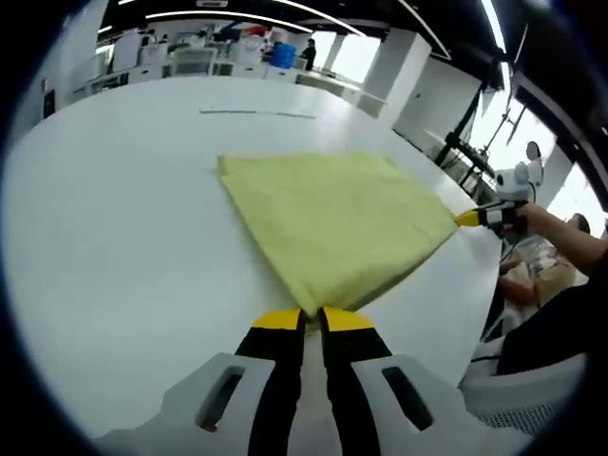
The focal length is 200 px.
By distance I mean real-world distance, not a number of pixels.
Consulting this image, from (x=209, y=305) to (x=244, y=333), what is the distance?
3.1 centimetres

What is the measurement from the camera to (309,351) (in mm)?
117

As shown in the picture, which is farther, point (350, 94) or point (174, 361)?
point (350, 94)

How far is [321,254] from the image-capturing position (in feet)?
0.55

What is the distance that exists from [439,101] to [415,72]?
34.81 inches

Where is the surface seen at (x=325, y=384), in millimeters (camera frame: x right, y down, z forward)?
(8, 105, 102)

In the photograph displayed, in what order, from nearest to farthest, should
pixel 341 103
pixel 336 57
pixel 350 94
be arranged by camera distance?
1. pixel 341 103
2. pixel 350 94
3. pixel 336 57

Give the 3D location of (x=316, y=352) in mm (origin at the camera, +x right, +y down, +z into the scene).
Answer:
(3, 87, 117)

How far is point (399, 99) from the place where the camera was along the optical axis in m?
3.35

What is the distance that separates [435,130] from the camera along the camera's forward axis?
3.59m

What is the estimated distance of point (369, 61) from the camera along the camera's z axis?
145.02 inches

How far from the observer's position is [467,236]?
32.0 cm

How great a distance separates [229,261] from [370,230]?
146mm

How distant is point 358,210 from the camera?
0.23 m

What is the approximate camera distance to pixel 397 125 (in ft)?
13.93

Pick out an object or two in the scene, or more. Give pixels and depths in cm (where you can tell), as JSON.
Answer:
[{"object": "big white table", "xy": [114, 209]}, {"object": "yellow cloth", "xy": [332, 223], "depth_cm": 20.2}]

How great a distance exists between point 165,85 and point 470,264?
3.296 feet

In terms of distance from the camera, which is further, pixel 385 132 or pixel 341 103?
pixel 341 103
